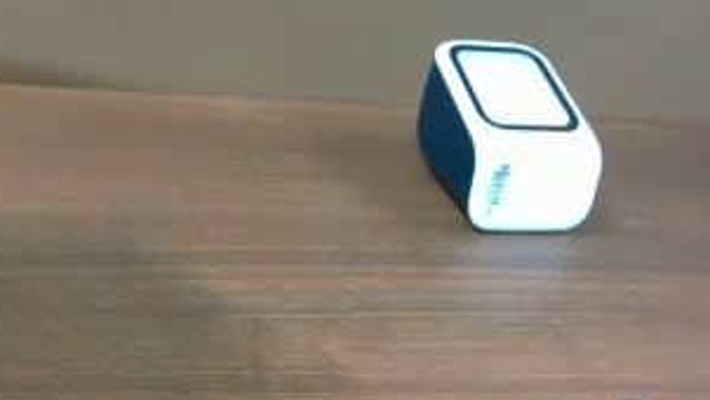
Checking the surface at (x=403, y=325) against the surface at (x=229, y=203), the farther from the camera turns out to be the surface at (x=229, y=203).
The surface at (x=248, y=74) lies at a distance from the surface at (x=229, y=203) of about 7.0 inches.
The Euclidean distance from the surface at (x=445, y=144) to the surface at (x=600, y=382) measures 7.5 inches.
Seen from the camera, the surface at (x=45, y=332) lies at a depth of 13.6 inches.
